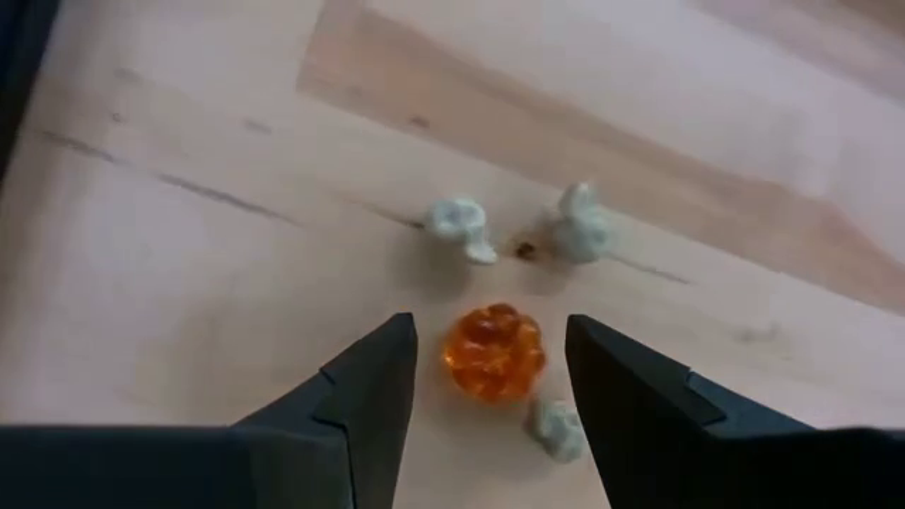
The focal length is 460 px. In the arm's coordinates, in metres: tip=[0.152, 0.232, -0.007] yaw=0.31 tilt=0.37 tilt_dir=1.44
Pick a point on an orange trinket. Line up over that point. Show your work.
Orange trinket: at (494, 351)
Where the gripper would land: (497, 338)
Offset right in the image ≈ -0.003 m
Offset up in the image ≈ -0.001 m
Image right, in the arm's axes = (cos(yaw), sin(yaw)) = (cos(0.31), sin(0.31)) = (0.952, 0.305)
Image up, in the arm's axes = (-sin(yaw), cos(yaw)) = (-0.305, 0.952)
Move = offset right * image right + offset up * image up = -0.003 * (0.952, 0.305) + (-0.001) * (-0.305, 0.952) = (-0.003, -0.002) m
Goal = tip + move = (0.152, 0.232) + (-0.003, -0.002) = (0.149, 0.230) m
Distance to move = sqrt((-0.003)^2 + (-0.002)^2) = 0.004 m
Lined up to begin with (within 0.02 m)? 0.004 < 0.02, so yes
